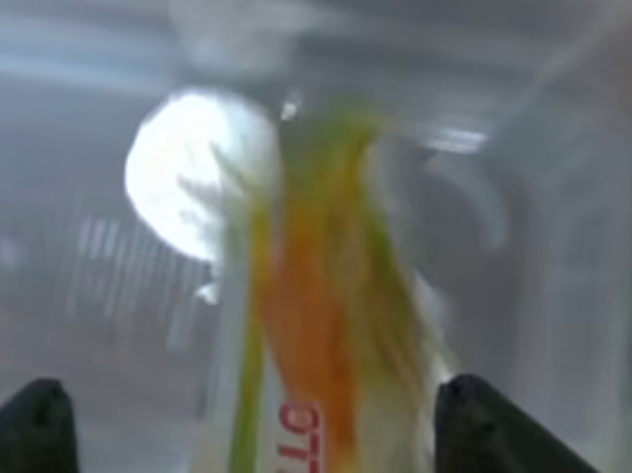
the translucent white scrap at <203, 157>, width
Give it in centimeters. 4.5 cm
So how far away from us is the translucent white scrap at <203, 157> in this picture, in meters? 0.210 m
